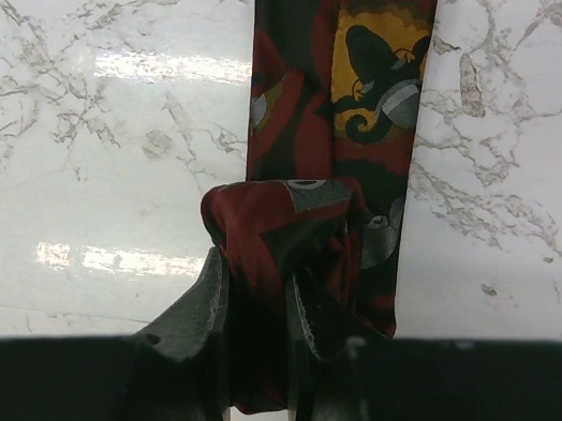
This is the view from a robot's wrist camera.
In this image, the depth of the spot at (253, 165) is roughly 174 millimetres.
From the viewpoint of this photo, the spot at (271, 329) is 113 millimetres away.
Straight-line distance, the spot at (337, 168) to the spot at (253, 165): 34 millimetres.
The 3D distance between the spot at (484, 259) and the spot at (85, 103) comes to 186 millimetres.
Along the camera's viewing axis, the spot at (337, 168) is 172 millimetres out.
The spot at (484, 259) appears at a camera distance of 181 millimetres.
